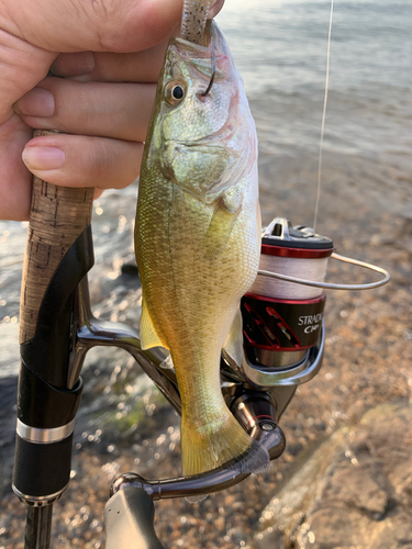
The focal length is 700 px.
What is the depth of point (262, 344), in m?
0.347
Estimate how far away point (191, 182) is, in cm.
30.3
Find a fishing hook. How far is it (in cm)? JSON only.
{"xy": [213, 70], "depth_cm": 29.0}
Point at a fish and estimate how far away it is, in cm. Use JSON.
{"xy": [201, 242], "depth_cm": 29.7}
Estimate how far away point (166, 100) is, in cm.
31.1
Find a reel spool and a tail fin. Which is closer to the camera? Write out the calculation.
Reel spool: pixel (285, 307), depth ≈ 34.3 cm
Tail fin: pixel (220, 448), depth ≈ 29.8 cm
Depths: 29.8 < 34.3
Closer to the camera: tail fin
